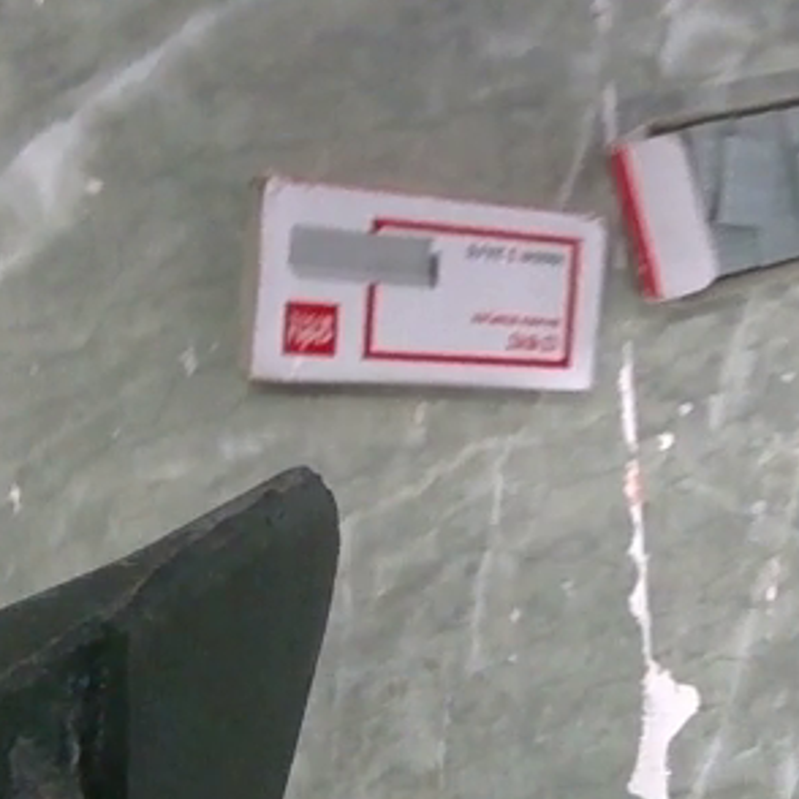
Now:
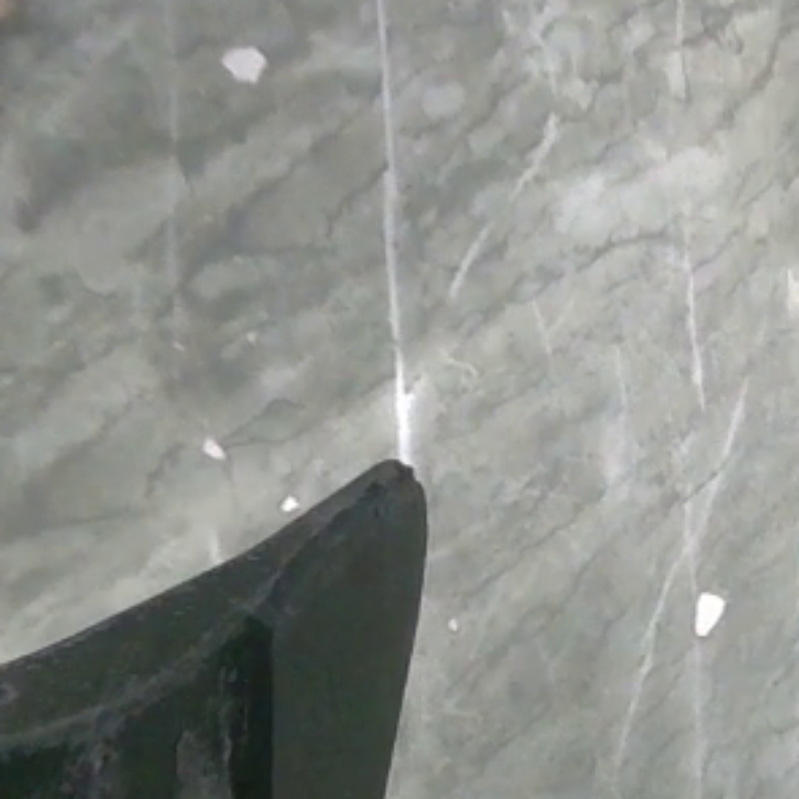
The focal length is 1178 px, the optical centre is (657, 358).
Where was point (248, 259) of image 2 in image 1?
out of view
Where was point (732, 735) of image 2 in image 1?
out of view
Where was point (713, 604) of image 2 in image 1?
out of view
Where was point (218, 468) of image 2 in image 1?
out of view
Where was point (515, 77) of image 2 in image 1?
out of view
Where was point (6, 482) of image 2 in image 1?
out of view
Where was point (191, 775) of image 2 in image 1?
on the gripper
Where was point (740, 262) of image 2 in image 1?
out of view
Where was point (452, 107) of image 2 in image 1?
out of view
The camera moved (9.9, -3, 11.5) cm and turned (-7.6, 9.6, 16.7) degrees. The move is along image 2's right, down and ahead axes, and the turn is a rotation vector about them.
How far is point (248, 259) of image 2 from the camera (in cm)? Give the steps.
In image 1: out of view, so can't triangulate
Depth ~ 21.0 cm
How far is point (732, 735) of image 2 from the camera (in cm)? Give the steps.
In image 1: out of view, so can't triangulate
Depth ~ 29.0 cm
